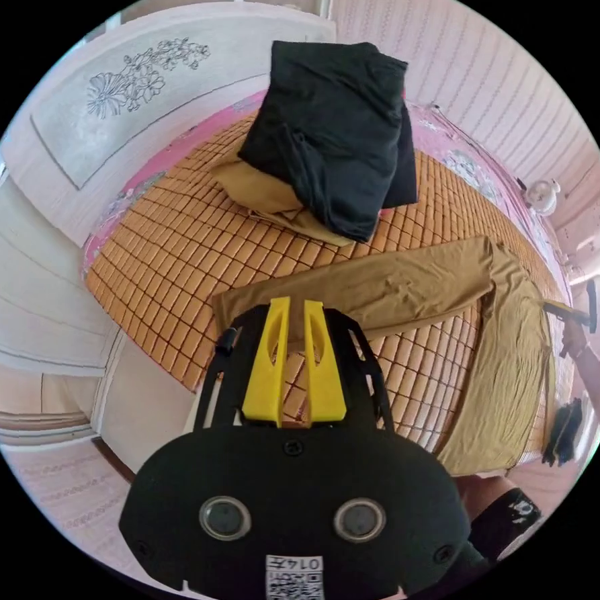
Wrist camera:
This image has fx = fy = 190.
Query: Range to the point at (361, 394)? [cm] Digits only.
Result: 6.6
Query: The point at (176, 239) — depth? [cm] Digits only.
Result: 30.2
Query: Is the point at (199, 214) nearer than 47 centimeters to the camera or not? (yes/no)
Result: Yes
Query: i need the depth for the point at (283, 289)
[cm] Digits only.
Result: 29.2
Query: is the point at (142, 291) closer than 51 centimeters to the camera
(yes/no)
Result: Yes
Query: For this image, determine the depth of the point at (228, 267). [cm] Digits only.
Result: 29.7
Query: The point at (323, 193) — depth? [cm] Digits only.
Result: 22.2
